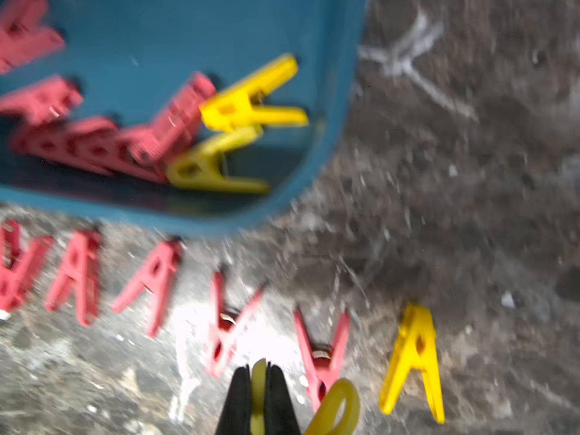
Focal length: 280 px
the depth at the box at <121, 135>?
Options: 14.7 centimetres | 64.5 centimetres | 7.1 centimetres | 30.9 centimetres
14.7 centimetres
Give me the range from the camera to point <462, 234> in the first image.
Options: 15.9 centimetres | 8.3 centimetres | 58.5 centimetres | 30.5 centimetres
15.9 centimetres
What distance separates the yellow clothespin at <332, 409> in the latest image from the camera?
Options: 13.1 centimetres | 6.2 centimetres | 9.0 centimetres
9.0 centimetres
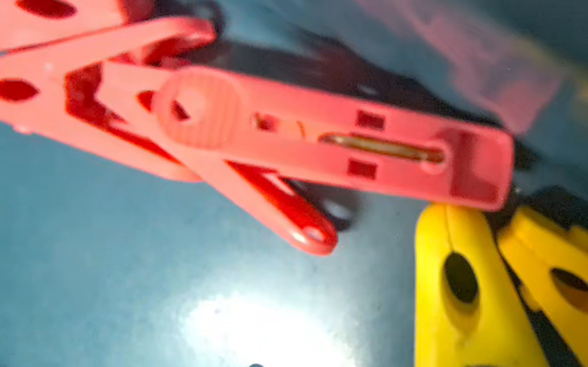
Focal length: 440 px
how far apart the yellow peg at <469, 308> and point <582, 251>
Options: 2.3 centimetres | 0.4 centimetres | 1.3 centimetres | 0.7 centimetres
2.3 centimetres
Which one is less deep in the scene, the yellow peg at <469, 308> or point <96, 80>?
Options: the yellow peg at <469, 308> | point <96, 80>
the yellow peg at <469, 308>
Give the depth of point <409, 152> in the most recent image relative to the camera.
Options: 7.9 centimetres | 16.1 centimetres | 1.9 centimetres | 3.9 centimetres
7.9 centimetres
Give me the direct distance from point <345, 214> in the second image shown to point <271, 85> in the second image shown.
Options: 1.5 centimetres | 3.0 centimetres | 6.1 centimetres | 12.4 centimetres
3.0 centimetres
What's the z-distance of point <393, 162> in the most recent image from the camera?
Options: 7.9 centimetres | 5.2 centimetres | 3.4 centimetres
7.9 centimetres
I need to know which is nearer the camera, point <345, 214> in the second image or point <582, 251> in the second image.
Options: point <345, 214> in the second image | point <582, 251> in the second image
point <582, 251> in the second image
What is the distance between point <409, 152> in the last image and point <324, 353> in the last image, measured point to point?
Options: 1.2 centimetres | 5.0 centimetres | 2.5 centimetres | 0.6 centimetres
5.0 centimetres
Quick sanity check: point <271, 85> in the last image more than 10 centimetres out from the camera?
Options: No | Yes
No
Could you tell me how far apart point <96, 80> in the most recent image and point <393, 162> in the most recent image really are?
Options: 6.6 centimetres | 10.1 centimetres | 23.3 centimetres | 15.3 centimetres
6.6 centimetres
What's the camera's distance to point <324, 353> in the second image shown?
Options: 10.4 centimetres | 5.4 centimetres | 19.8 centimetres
10.4 centimetres
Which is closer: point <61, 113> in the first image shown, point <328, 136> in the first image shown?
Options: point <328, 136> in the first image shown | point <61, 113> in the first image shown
point <328, 136> in the first image shown
